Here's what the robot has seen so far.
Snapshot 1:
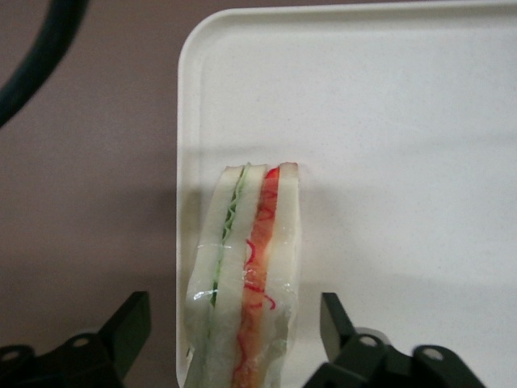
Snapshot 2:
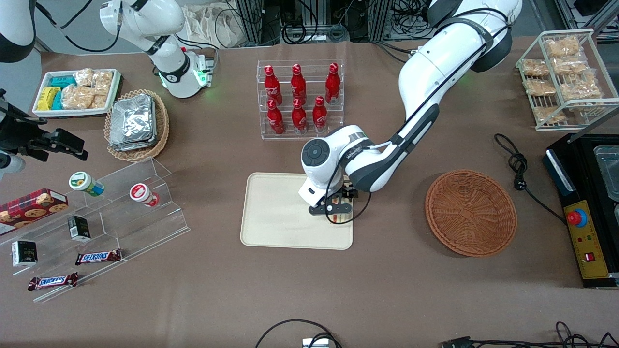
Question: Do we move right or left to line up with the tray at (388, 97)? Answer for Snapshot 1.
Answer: Right

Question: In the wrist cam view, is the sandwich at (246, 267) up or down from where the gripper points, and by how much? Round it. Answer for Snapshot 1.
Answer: Up by 2 centimetres

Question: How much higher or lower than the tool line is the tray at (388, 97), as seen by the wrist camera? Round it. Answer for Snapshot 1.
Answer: Up by 11 centimetres

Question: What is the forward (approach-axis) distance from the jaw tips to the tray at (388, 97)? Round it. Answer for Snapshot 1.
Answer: 4 centimetres

